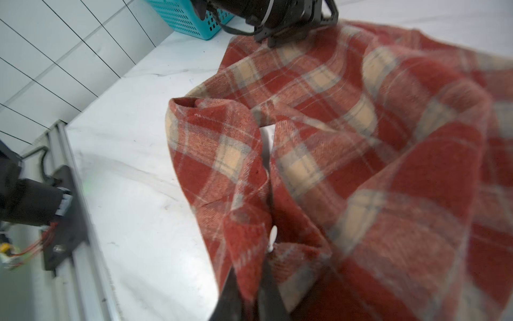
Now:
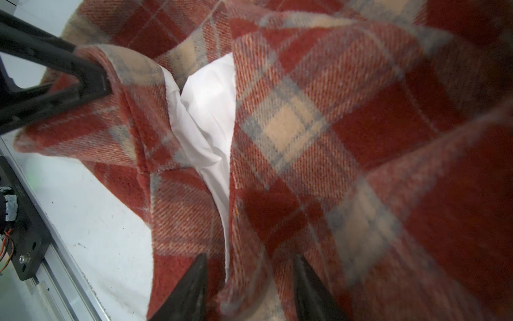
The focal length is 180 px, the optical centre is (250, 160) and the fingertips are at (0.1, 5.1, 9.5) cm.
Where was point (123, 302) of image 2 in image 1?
[139, 297]
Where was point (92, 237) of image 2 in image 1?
[127, 237]
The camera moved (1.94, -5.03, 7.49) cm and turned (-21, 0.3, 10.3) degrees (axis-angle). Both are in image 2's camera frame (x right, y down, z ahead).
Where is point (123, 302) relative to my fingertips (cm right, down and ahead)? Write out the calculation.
Same point in image 1: (139, 297)
Lens distortion: small
Corrected for the turn = (139, 297) rotated by (21, -0.3, -10.3) degrees = (175, 226)
Disparity in y = 226 - 302 = -76 px
Pixels from centre = 226 - 160 = 66 px
Depth = (focal length * move down - pixels from centre * move ahead) / disparity = (180 * (-5.03) - 66 * 7.49) / (-76) = (-905.4 - 494.34) / (-76) = -1399.74 / (-76) = 18.4 cm
Right of the camera: about -13.0 cm
Down from the camera: about 13.6 cm
Offset = (right, down, depth) - fingertips = (-13.0, 13.6, 18.4) - (0.1, 5.1, 9.5) = (-13.1, 8.5, 8.9) cm
Between the fingers? no
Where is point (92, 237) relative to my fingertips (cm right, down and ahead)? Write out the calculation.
Same point in image 1: (127, 237)
Lens distortion: small
Corrected for the turn = (127, 237) rotated by (21, -0.3, -10.3) degrees = (146, 186)
Disparity in x = 146 - 92 = 54 px
Pixels from centre = 146 - 250 = -104 px
Depth = (focal length * move right - pixels from centre * move ahead) / disparity = (180 * 1.94 - (-104) * 7.49) / 54 = (349.2 - (-778.96)) / 54 = 1128.16 / 54 = 20.9 cm
Right of the camera: about -18.3 cm
Down from the camera: about 8.4 cm
Offset = (right, down, depth) - fingertips = (-18.3, 8.4, 20.9) - (0.1, 5.1, 9.5) = (-18.4, 3.3, 11.4) cm
Between the fingers? no
